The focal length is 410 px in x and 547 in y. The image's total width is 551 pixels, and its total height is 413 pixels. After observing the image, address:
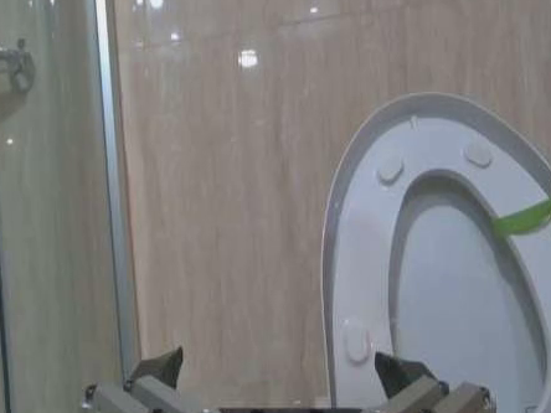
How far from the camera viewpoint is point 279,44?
2.891 ft

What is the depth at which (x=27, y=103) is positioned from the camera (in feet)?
1.996

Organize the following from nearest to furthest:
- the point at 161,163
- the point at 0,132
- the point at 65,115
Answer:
the point at 0,132 → the point at 65,115 → the point at 161,163

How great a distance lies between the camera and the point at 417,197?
606 millimetres

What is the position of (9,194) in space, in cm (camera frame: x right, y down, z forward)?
(-35.6, -1.2, 52.9)

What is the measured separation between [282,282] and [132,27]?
0.535 m

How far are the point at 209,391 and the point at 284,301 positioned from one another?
0.214m

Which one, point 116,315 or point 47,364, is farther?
point 116,315

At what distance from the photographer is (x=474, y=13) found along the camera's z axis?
875 mm

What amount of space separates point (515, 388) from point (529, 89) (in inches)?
20.52

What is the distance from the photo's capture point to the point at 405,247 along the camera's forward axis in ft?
1.982

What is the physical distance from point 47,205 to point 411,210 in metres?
0.570

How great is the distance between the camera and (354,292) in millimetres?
546

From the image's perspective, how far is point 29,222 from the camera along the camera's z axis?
578 mm

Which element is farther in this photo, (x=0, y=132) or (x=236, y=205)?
(x=236, y=205)

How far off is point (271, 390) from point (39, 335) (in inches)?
17.67

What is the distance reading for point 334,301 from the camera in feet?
1.786

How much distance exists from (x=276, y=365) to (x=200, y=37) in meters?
0.553

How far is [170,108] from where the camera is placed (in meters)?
0.883

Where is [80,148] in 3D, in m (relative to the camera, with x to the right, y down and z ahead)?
(-0.376, -0.083, 0.771)

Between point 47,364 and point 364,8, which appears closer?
point 47,364

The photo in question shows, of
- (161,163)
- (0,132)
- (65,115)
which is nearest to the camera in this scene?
(0,132)

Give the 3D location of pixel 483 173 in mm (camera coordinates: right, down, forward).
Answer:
(294, -35, 580)
